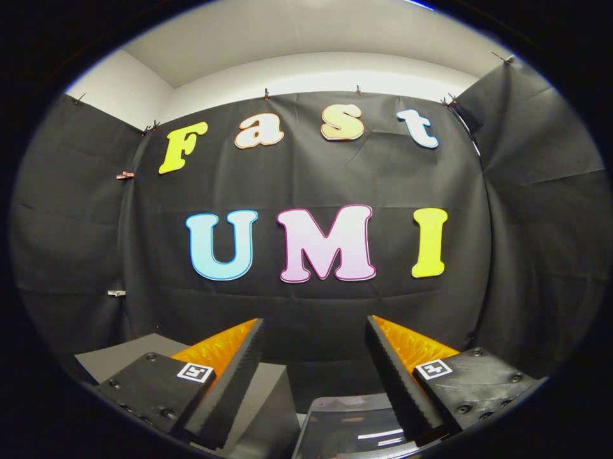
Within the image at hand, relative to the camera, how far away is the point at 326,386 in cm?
65.6

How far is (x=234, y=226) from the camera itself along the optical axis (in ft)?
2.601

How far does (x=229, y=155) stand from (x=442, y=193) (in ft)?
3.105

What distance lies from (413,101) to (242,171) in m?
0.985

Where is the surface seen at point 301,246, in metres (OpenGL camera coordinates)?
(-0.018, -0.071, -0.766)

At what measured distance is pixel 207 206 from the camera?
0.809 meters

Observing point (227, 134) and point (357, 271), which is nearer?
point (357, 271)

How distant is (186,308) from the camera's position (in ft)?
2.476

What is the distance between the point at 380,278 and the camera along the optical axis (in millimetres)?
721

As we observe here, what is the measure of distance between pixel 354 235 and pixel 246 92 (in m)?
1.062

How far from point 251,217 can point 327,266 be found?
0.361 meters

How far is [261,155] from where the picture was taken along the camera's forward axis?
833 millimetres

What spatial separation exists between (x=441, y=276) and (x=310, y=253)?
1.786ft

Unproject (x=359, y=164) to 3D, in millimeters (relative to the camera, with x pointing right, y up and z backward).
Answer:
(211, 307, -795)

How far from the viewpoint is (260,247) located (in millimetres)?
777

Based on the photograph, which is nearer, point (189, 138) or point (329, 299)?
point (329, 299)

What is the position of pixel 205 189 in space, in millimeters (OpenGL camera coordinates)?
(-436, 201, -820)

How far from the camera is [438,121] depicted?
0.785 m

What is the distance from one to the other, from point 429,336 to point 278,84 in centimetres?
161.1

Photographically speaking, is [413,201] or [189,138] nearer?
[413,201]

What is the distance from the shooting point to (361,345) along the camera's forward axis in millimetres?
682
